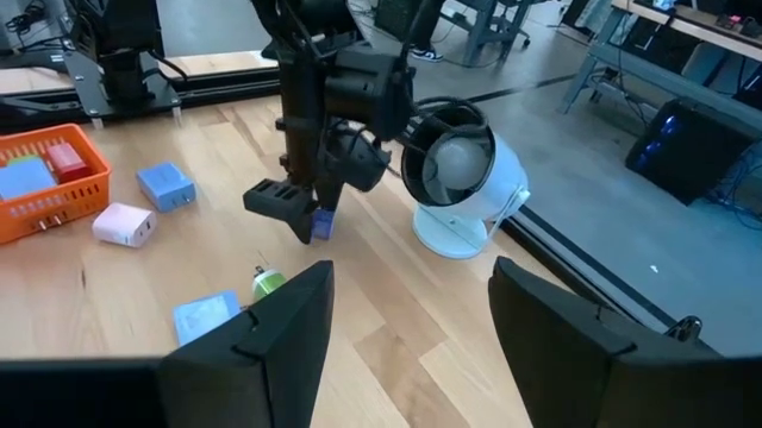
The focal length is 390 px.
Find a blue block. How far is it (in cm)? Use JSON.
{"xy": [168, 188], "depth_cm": 45.7}
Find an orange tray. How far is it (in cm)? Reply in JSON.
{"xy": [56, 206], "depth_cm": 39.5}
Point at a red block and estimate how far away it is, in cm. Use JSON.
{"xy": [73, 170], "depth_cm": 42.8}
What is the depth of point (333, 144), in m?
0.40
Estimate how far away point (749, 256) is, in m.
2.13
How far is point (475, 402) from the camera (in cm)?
36.7
